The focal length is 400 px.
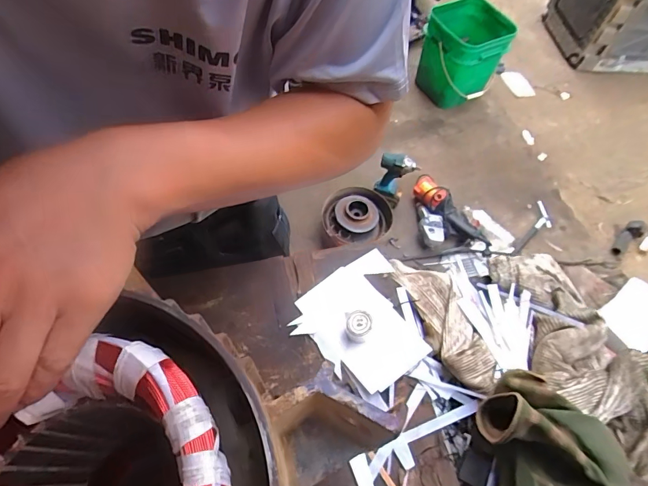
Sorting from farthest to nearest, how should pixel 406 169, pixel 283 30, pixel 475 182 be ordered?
pixel 475 182, pixel 406 169, pixel 283 30

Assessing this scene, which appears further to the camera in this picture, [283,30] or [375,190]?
[375,190]

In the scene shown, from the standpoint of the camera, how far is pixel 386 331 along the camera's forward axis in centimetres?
49.5

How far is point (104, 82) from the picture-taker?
0.887 feet

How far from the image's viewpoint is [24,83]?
9.88 inches

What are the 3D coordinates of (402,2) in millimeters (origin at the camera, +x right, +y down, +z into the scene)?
(54, -164, 274)

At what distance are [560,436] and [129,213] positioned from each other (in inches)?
15.44

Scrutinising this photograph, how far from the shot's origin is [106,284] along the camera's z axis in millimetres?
202

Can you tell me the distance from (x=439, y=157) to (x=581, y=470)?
5.266 feet

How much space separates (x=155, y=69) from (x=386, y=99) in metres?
0.17

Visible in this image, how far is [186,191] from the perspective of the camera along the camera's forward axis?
24.4 cm

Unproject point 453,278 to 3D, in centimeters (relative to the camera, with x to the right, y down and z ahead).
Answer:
(17.5, 4.7, 54.4)

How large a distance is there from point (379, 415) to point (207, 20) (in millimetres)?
239

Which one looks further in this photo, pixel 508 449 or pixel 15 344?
pixel 508 449

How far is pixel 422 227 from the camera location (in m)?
1.53

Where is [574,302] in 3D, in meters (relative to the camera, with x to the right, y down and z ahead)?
(0.304, 0.072, 0.488)

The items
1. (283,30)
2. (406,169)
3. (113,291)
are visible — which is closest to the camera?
(113,291)

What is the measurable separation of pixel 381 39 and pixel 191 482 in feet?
0.96

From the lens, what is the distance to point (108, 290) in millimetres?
203

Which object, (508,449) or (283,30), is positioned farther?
(508,449)

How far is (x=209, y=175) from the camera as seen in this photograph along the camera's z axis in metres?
0.26

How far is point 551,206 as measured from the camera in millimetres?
1661

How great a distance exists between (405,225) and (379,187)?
0.19 m
